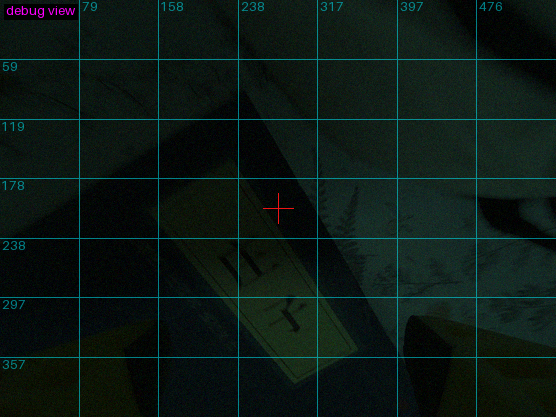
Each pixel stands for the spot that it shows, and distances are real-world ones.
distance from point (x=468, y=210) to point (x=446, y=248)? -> 2.3 centimetres
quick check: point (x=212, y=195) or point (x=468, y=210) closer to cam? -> point (x=212, y=195)
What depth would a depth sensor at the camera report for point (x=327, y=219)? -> 15.3 centimetres
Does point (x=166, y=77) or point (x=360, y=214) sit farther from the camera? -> point (x=360, y=214)
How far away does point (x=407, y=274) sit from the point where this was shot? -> 17.6 centimetres
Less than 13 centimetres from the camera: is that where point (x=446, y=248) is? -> no
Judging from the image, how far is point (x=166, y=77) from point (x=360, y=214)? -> 10.0 centimetres
